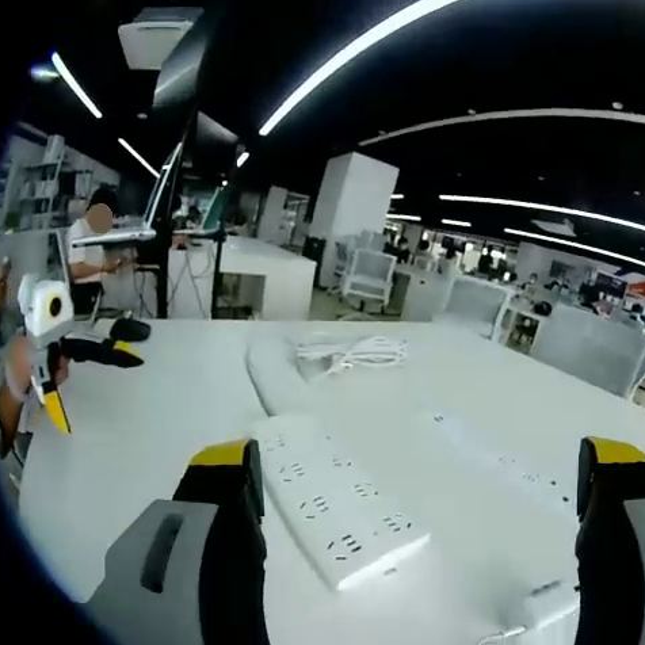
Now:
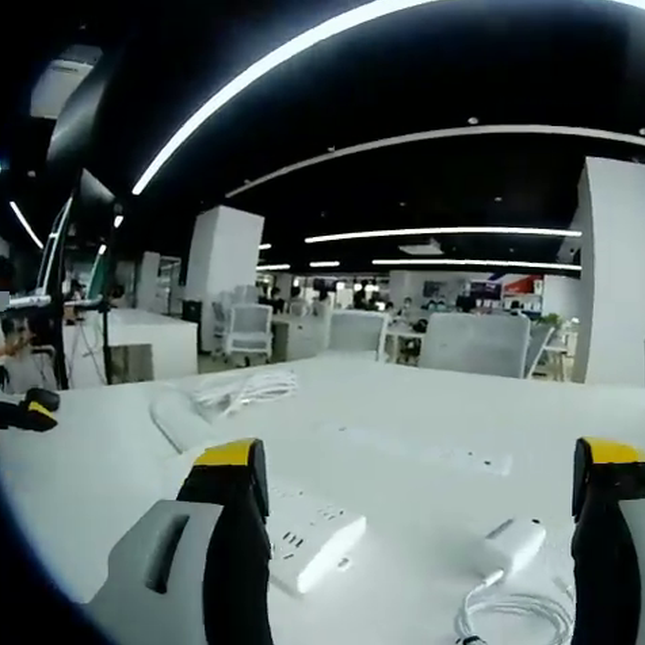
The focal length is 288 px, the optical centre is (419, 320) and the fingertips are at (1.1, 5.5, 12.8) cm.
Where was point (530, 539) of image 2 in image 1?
[563, 607]
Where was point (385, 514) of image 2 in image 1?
[448, 532]
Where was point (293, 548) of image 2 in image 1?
[348, 551]
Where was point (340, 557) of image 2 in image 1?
[389, 566]
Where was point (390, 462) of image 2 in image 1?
[474, 472]
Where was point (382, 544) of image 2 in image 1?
[434, 563]
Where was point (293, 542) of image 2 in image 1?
[350, 546]
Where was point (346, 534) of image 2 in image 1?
[405, 549]
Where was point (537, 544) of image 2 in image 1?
[565, 612]
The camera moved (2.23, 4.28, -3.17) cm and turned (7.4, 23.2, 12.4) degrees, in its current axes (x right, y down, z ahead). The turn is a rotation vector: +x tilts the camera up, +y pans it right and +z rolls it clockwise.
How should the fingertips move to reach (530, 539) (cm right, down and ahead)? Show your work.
Same point in image 1: (563, 607)
Lens distortion: too large to triangulate
Depth by eye: about 15.5 cm
Right of the camera: about 8.3 cm
Down from the camera: about 16.2 cm
From the fingertips = (right, down, depth) - fingertips = (8.3, 16.2, 15.5) - (1.1, 5.5, 12.8) = (7.2, 10.7, 2.7) cm
Between the fingers? no
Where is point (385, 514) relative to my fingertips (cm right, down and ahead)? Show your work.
Same point in image 1: (448, 532)
Lens distortion: too large to triangulate
Depth by eye: about 23.2 cm
Right of the camera: about -3.3 cm
Down from the camera: about 18.8 cm
From the fingertips = (right, down, depth) - fingertips = (-3.3, 18.8, 23.2) - (1.1, 5.5, 12.8) = (-4.4, 13.3, 10.4) cm
Between the fingers? no
